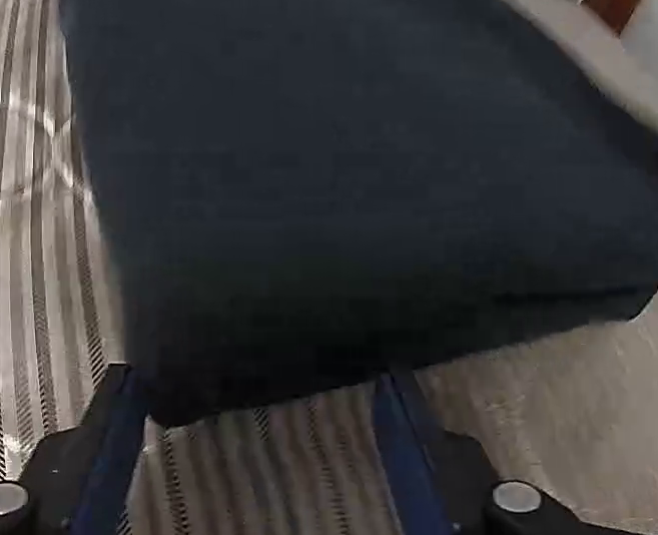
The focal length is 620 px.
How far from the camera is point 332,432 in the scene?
0.629 feet

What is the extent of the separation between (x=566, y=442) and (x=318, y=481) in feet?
0.355

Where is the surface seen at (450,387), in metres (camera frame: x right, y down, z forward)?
(0.045, 0.044, 0.222)

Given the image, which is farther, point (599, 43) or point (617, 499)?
point (599, 43)

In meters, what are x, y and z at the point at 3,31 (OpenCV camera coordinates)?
(-0.158, -0.115, 0.256)

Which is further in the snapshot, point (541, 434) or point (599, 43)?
point (599, 43)

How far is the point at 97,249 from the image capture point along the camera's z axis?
0.201 m

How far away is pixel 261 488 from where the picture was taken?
0.171m

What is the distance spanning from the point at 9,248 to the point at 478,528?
17.2cm

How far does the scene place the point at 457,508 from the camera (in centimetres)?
8.0

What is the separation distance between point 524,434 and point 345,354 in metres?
0.120

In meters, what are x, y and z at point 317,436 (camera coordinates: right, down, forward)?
(-0.003, 0.053, 0.189)

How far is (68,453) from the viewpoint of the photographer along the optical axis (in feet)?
0.281

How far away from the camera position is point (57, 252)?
0.193m

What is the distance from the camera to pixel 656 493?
227mm

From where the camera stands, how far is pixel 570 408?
0.786ft

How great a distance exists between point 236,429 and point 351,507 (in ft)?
0.138

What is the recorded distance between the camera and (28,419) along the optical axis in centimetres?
15.4

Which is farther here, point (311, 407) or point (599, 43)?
point (599, 43)

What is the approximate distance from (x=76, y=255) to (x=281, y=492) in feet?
0.337

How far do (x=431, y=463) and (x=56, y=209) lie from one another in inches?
6.63
